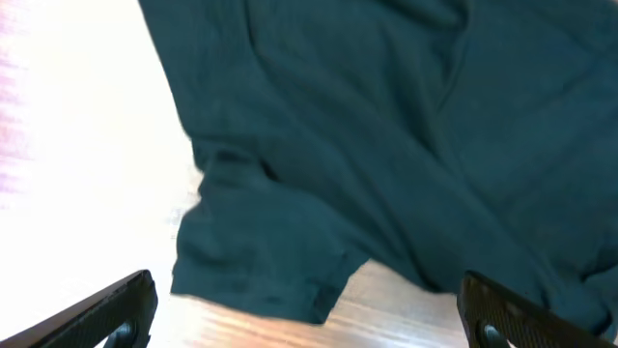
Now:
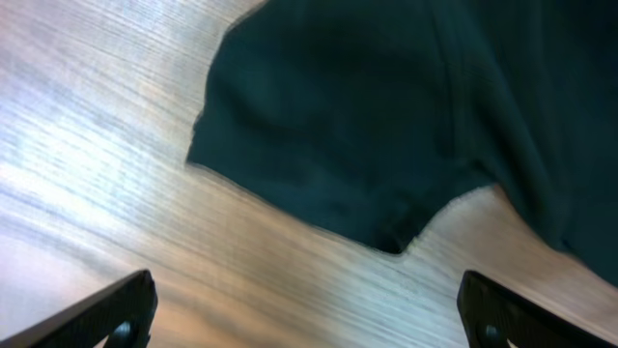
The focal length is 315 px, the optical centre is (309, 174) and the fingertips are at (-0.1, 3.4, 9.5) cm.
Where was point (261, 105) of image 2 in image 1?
[209, 251]
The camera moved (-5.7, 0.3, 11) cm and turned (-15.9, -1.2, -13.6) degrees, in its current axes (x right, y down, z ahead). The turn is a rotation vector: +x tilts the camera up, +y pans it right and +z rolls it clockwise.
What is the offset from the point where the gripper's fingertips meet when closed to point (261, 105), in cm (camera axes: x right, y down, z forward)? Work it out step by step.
Match in image 1: (209, 251)
Lens distortion: small
Without the rotation = (209, 251) rotated by (15.9, 1.2, 13.6) degrees = (213, 139)
Disparity in x = 213 - 261 = -48 px
Pixels from centre = 213 - 309 = -96 px
Depth = (focal length × move right - pixels from centre × move ahead) / disparity = (315 × (-5.7) - (-96) × 11) / (-48) = (-1795.5 - (-1056)) / (-48) = -739.5 / (-48) = 15.4 cm
Right of the camera = (x - centre x) × depth / focal length = (261 - 309) × 15.4 / 315 = -2.3 cm
Down from the camera = (y - centre y) × depth / focal length = (105 - 174) × 15.4 / 315 = -3.4 cm
Offset = (right, down, depth) - fingertips = (-2.3, -3.4, 15.4) - (-0.1, 3.4, 9.5) = (-2.2, -6.8, 5.9) cm
Would the fingertips close on that exact spot? no
